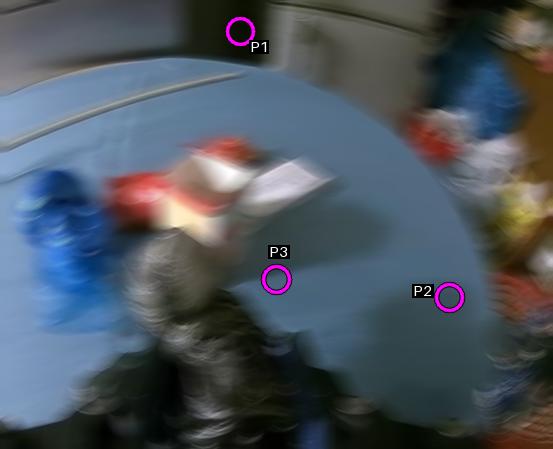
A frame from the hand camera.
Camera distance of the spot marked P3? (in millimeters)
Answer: 264 mm
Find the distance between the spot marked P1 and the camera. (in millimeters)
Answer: 1119 mm
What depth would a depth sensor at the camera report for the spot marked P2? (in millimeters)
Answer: 279 mm
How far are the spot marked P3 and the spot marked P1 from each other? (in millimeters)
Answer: 1142 mm
